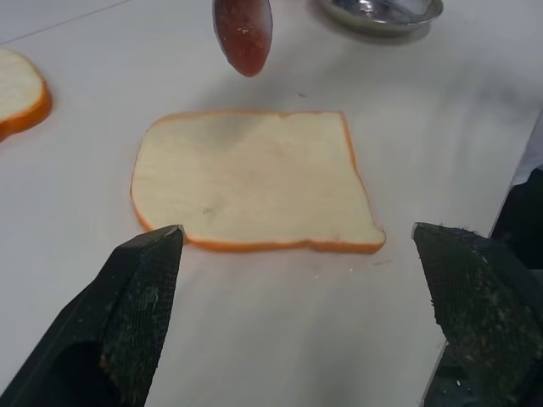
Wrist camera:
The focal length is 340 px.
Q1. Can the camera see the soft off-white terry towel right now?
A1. No

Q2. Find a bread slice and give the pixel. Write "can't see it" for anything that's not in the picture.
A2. <254, 182>

